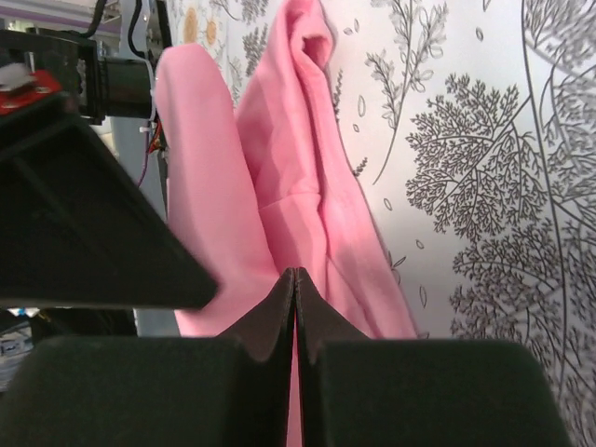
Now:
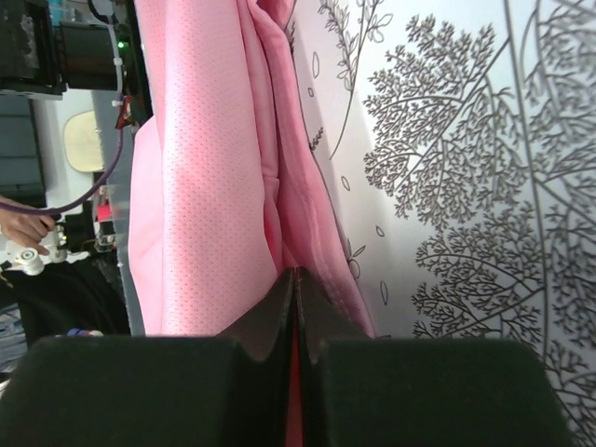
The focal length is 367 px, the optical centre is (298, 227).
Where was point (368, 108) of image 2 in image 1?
[410, 143]
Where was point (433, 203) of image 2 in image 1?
[468, 220]
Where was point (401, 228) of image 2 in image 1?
[440, 241]
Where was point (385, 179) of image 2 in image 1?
[425, 201]
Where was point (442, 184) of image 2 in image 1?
[476, 205]
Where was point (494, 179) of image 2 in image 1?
[519, 201]
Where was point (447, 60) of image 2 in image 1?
[480, 108]
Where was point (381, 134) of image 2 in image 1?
[422, 164]
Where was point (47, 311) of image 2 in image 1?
[57, 329]
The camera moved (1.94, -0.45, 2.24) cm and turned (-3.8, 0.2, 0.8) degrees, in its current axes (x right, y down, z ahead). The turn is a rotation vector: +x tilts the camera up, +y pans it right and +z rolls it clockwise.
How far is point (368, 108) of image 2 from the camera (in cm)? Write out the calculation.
Match in image 1: (410, 143)
Lens distortion: small
Without the rotation = (410, 143) rotated by (3.8, -0.2, -0.8) degrees = (409, 115)
Disparity in x = 409 - 368 = 41 px
Pixels from centre = 409 - 298 = 111 px
Depth = (focal length * move right - pixels from centre * move ahead) / disparity = (367 * 1.94 - 111 * 2.24) / 41 = (711.98 - 248.64) / 41 = 463.34 / 41 = 11.3 cm
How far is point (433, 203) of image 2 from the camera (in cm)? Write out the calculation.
Match in image 1: (468, 220)
Lens distortion: small
Without the rotation = (468, 220) rotated by (3.8, -0.2, -0.8) degrees = (467, 193)
Disparity in x = 467 - 433 = 34 px
Pixels from centre = 467 - 298 = 169 px
Depth = (focal length * move right - pixels from centre * move ahead) / disparity = (367 * 1.94 - 169 * 2.24) / 34 = (711.98 - 378.56) / 34 = 333.42 / 34 = 9.8 cm
